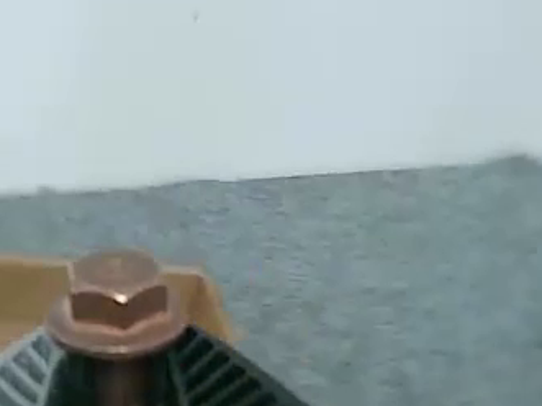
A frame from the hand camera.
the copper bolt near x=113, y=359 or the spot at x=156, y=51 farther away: The spot at x=156, y=51.
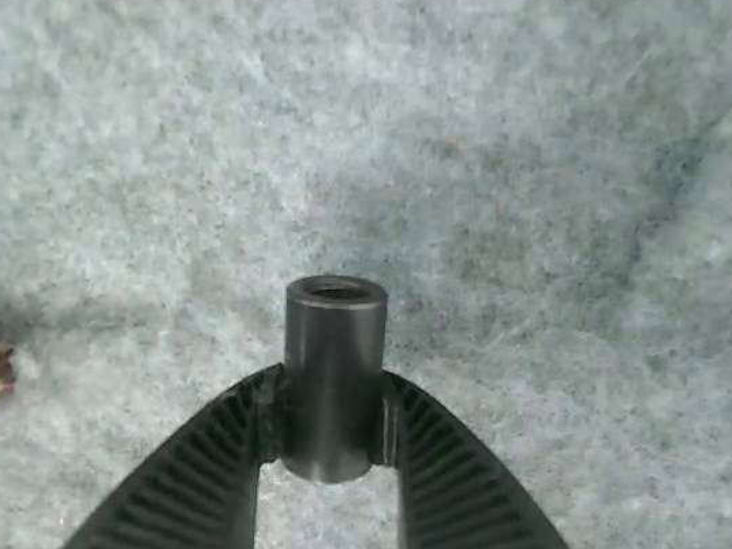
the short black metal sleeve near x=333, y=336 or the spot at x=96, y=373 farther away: The spot at x=96, y=373.
